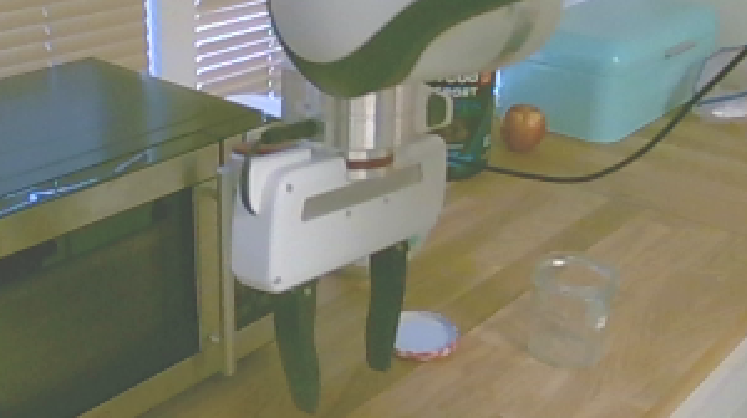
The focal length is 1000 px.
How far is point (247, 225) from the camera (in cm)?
59.4
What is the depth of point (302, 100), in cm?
61.7
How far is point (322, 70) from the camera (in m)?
0.49
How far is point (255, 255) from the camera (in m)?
0.59
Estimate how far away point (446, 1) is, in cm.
44.4
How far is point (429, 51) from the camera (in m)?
0.48
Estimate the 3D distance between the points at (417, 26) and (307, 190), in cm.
16.6
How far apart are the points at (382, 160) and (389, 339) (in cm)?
14.9
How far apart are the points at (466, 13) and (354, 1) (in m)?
0.05
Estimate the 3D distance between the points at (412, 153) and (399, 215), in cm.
4.5
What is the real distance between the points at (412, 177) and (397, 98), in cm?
9.6
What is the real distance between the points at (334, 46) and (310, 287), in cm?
19.7
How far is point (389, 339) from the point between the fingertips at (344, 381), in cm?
4.6
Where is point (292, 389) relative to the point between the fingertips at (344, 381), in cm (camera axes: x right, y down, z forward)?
-3.8, -0.1, -3.3
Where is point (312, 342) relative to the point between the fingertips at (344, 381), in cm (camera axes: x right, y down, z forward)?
-2.7, -3.5, -5.6
